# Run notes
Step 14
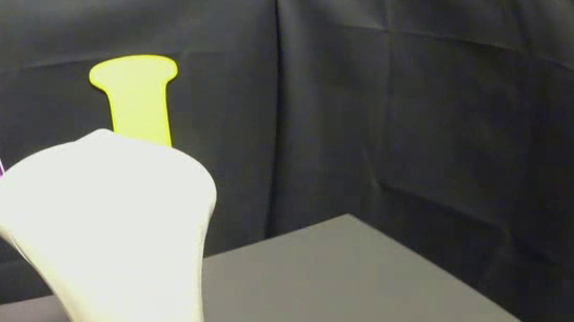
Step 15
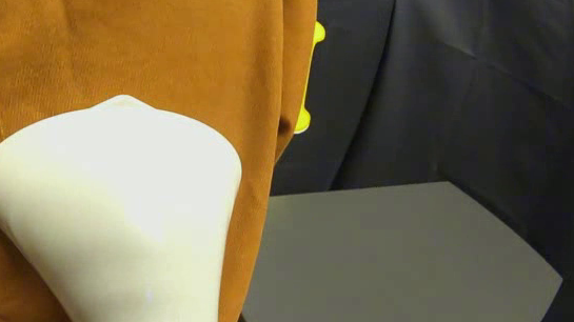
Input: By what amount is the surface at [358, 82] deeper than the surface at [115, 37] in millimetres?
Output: Roughly 858 millimetres.
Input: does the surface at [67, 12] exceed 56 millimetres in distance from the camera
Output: yes
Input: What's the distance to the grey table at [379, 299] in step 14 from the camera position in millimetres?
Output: Somewhere near 318 millimetres.
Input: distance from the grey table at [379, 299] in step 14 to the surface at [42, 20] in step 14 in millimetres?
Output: Just about 698 millimetres.
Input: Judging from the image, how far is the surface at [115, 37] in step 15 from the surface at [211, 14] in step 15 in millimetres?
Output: Roughly 42 millimetres in a straight line.
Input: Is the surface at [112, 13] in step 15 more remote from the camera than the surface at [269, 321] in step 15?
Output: no
